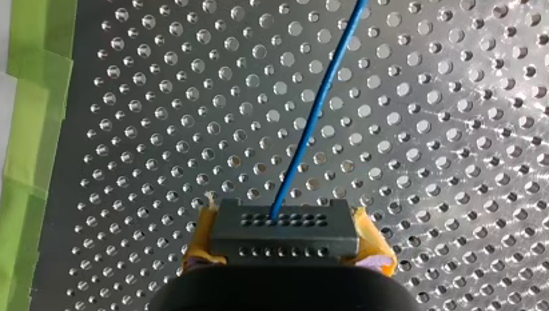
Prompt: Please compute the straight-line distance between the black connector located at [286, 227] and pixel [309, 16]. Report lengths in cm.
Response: 18.5 centimeters.

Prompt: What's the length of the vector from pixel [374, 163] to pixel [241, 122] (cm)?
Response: 9.9 centimeters.

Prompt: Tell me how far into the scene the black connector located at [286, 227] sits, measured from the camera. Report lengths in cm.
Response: 12.0 centimeters.

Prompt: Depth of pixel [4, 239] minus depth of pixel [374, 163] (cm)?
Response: 5.9 centimeters.

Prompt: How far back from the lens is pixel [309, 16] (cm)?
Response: 26.5 centimeters.

